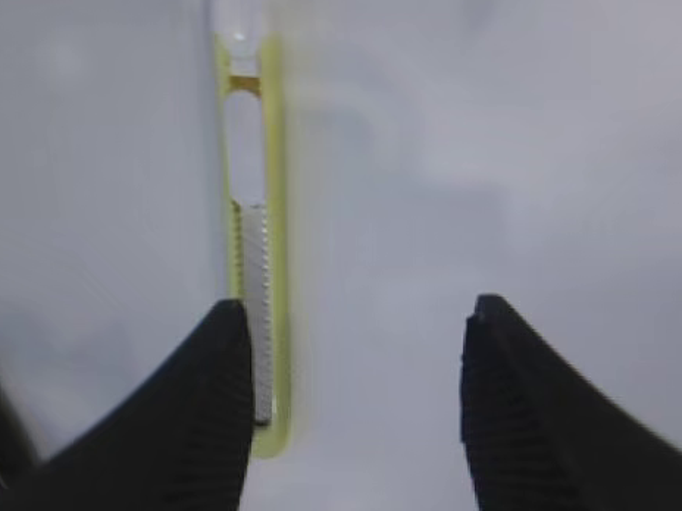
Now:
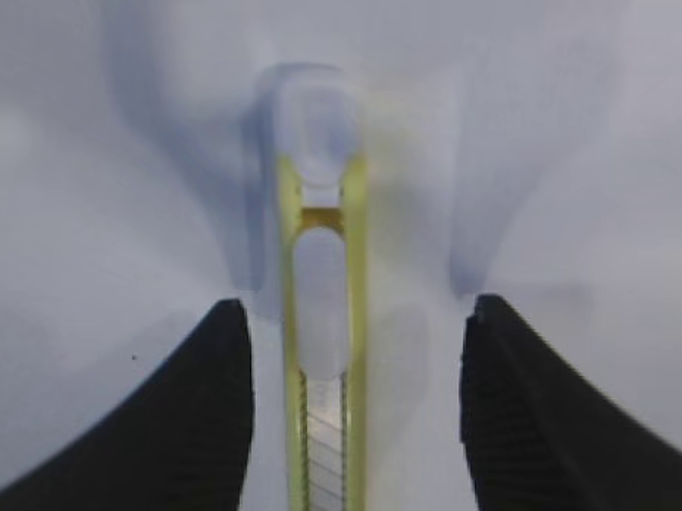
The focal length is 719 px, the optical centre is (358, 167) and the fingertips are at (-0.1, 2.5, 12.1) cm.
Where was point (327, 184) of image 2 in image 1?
[248, 57]
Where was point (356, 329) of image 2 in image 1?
[275, 174]
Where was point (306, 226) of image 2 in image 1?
[233, 89]
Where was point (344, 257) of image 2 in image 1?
[261, 114]
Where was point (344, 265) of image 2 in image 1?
[261, 119]
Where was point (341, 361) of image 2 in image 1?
[263, 194]
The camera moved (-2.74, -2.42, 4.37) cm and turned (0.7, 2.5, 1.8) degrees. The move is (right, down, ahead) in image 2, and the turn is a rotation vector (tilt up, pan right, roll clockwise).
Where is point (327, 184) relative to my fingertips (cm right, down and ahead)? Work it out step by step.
In image 1: (248, 57)
Lens distortion: small
With the camera's turn undone = (248, 57) rotated by (-0.7, -2.5, -1.8) degrees = (213, 69)
Disparity in y = 69 - 184 = -115 px
Pixels from centre = 69 - 167 = -98 px
Depth = (focal length * move down - pixels from centre * move ahead) / disparity = (719 * (-2.42) - (-98) * 4.37) / (-115) = (-1739.98 - (-428.26)) / (-115) = -1311.72 / (-115) = 11.4 cm
Right of the camera = (x - centre x) * depth / focal length = (327 - 358) * 11.4 / 719 = -0.5 cm
Down from the camera = (y - centre y) * depth / focal length = (184 - 167) * 11.4 / 719 = 0.3 cm
Offset = (right, down, depth) - fingertips = (-0.5, 0.3, 11.4) - (-0.1, 2.5, 12.1) = (-0.4, -2.2, -0.7) cm
Would the fingertips close on that exact spot? no
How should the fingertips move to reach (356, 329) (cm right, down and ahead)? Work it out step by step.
In image 1: (275, 174)
Lens distortion: small
With the camera's turn undone = (275, 174) rotated by (-0.7, -2.5, -1.8) degrees = (243, 186)
Disparity in y = 186 - 329 = -143 px
Pixels from centre = 186 - 167 = 19 px
Depth = (focal length * move down - pixels from centre * move ahead) / disparity = (719 * (-2.42) - 19 * 4.37) / (-143) = (-1739.98 - 83.03) / (-143) = -1823.01 / (-143) = 12.7 cm
Right of the camera = (x - centre x) * depth / focal length = (356 - 358) * 12.7 / 719 = 0.0 cm
Down from the camera = (y - centre y) * depth / focal length = (329 - 167) * 12.7 / 719 = 2.9 cm
Offset = (right, down, depth) - fingertips = (0.0, 2.9, 12.7) - (-0.1, 2.5, 12.1) = (0.1, 0.4, 0.6) cm
Would the fingertips close on that exact spot? yes
